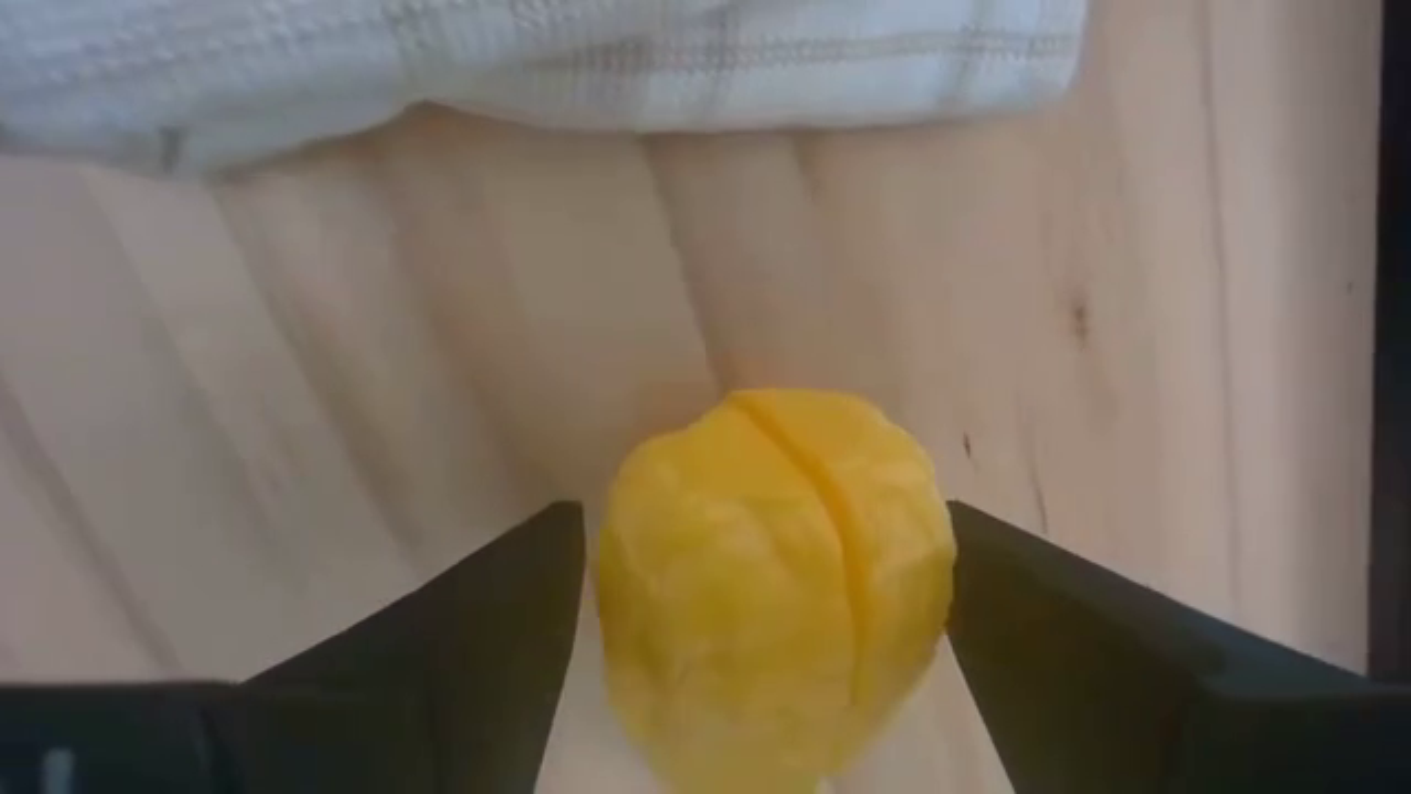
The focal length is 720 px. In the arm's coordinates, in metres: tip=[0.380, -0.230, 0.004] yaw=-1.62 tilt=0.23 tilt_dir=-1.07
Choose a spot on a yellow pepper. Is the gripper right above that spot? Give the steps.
Yellow pepper: at (777, 548)
Going straight down, the gripper lands at: (769, 521)
Error right in the image ≈ -0.006 m
Error up in the image ≈ 0.007 m, after correcting for the viewing angle (in raw pixels, the point is below the landing spot)
Image right, in the arm's axes = (cos(yaw), sin(yaw)) = (cos(-1.62), sin(-1.62)) = (-0.049, -0.999)
Image up, in the arm's axes = (-sin(yaw), cos(yaw)) = (0.999, -0.049)
Move = error right * image right + error up * image up = -0.006 * (-0.049, -0.999) + 0.007 * (0.999, -0.049) = (0.007, 0.006) m
New position = tip + move = (0.380, -0.230) + (0.007, 0.006) = (0.387, -0.224) m
Distance to move = sqrt(0.007^2 + 0.006^2) = 0.009 m
Lined up (within 0.02 m)? 0.009 < 0.02, so yes
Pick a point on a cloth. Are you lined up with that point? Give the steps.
Cloth: at (148, 84)
Going straight down, the gripper lands at: (769, 521)
Error right in the image ≈ -0.062 m
Error up in the image ≈ 0.054 m
Image right, in the arm's axes = (cos(yaw), sin(yaw)) = (cos(-1.62), sin(-1.62)) = (-0.049, -0.999)
Image up, in the arm's axes = (-sin(yaw), cos(yaw)) = (0.999, -0.049)
Move = error right * image right + error up * image up = -0.062 * (-0.049, -0.999) + 0.054 * (0.999, -0.049) = (0.057, 0.059) m
New position = tip + move = (0.380, -0.230) + (0.057, 0.059) = (0.437, -0.171) m
Distance to move = sqrt(0.057^2 + 0.059^2) = 0.082 m
Lined up (within 0.02 m)? 0.082 >= 0.02, so no
